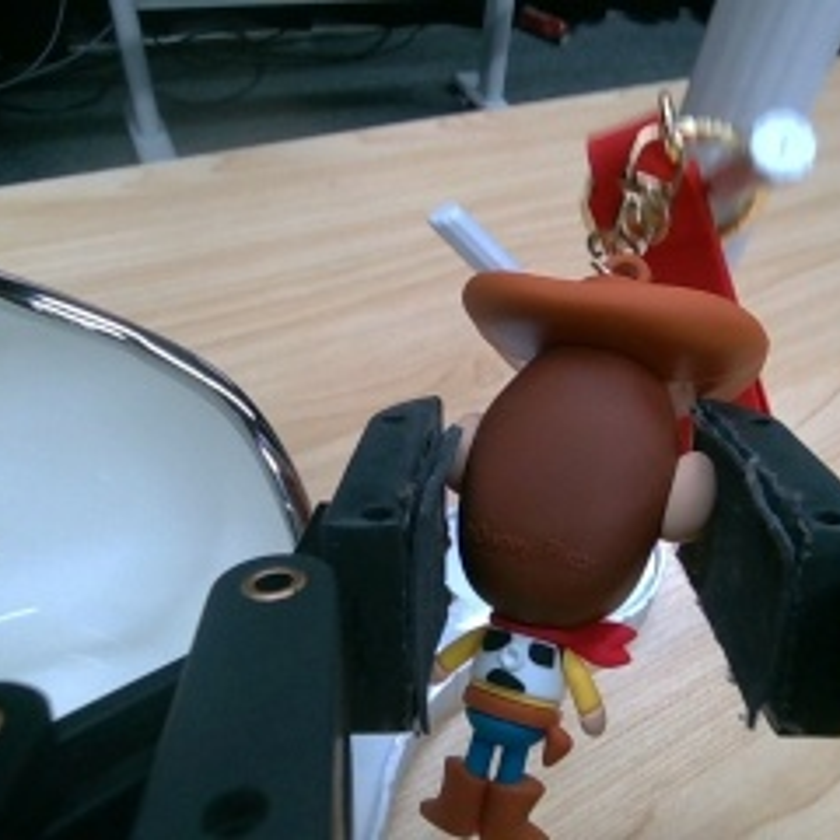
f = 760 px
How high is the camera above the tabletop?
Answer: 20.1 centimeters.
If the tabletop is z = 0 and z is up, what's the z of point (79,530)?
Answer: 4.7 centimeters.
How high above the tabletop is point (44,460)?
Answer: 6.3 centimeters.
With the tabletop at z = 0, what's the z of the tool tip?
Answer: 11.3 centimeters.
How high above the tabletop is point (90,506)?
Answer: 5.2 centimeters.
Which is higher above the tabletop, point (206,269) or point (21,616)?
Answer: Point (21,616).
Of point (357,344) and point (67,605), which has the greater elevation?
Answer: Point (67,605).
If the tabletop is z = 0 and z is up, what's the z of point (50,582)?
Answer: 3.6 centimeters.
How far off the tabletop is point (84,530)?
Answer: 4.7 centimeters.
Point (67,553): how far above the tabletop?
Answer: 4.2 centimeters.
